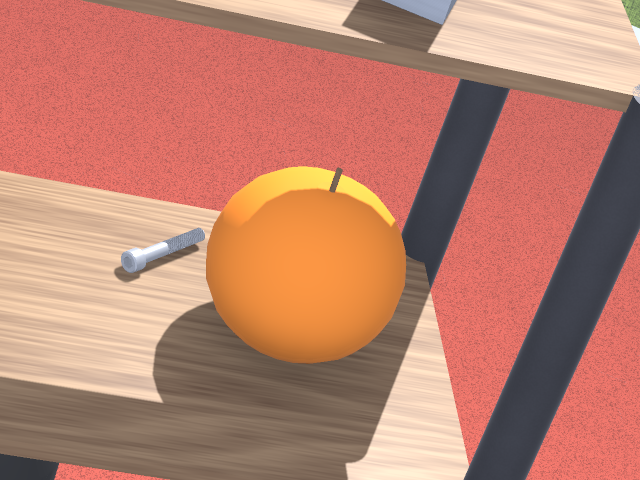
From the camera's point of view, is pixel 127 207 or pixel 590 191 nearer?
pixel 590 191

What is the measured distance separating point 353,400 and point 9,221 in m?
0.161

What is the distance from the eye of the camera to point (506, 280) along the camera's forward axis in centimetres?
336.2

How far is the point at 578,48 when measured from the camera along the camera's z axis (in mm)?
731

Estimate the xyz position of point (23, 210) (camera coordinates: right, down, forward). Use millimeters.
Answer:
(-123, -12, 895)

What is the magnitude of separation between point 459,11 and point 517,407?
0.150 meters

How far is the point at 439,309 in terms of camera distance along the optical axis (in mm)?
3245

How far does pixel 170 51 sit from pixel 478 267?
0.673 metres

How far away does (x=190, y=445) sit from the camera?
0.804 m

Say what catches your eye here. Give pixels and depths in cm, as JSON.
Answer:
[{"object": "bolt", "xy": [159, 250], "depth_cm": 88.7}]

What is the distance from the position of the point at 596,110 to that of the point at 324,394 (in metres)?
3.106

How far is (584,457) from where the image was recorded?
305.0cm

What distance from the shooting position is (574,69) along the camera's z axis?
71.7 centimetres

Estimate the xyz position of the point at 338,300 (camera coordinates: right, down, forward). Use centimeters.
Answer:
(0.7, 2.3, 82.0)

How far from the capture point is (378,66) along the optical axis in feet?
12.475

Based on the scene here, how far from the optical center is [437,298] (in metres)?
3.267

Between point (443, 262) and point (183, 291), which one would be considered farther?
point (443, 262)

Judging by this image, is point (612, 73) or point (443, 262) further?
point (443, 262)
